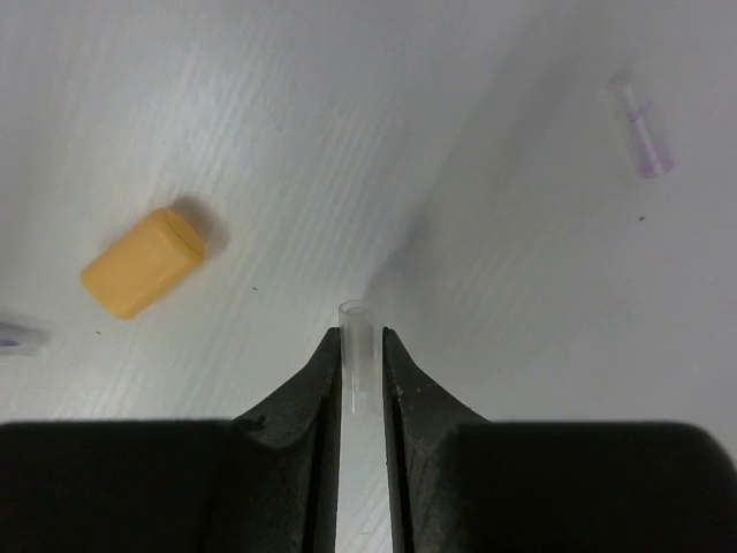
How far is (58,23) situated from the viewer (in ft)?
0.45

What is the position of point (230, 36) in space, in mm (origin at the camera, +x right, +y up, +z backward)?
(-42, 75, -138)

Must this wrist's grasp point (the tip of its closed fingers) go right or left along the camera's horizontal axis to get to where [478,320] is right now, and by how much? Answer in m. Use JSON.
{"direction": "right", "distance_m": 0.045}

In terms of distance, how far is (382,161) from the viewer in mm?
152

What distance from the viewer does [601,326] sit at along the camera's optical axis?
0.579ft

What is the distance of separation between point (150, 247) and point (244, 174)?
3.9 cm

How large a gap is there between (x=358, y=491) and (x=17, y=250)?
168 millimetres

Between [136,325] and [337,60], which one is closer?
[337,60]

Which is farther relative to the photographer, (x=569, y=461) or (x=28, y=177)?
(x=28, y=177)

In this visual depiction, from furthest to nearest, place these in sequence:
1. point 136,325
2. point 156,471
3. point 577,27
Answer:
point 136,325 → point 577,27 → point 156,471

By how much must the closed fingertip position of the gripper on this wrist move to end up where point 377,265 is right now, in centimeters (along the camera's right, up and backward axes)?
(0.6, 2.5, -1.7)

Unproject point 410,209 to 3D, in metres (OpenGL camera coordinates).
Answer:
(0.015, 0.024, -0.158)

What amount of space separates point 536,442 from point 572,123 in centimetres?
14.3

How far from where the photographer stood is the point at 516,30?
139 mm

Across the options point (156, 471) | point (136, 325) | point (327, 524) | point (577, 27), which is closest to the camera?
point (156, 471)

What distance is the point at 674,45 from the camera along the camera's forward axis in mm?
141

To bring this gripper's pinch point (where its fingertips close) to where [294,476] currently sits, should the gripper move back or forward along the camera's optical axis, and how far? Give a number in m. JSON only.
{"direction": "back", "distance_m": 0.099}

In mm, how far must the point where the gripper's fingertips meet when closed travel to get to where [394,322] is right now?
28

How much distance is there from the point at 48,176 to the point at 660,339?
9.27 inches

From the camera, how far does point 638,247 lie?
0.542 feet

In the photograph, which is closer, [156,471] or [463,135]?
[156,471]

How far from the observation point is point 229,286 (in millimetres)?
168

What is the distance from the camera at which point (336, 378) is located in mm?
110

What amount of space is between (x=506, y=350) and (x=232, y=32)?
14.9 centimetres

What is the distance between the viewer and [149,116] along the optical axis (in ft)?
0.48

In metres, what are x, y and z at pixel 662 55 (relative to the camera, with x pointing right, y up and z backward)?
(0.095, 0.071, -0.142)

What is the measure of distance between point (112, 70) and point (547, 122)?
0.14 meters
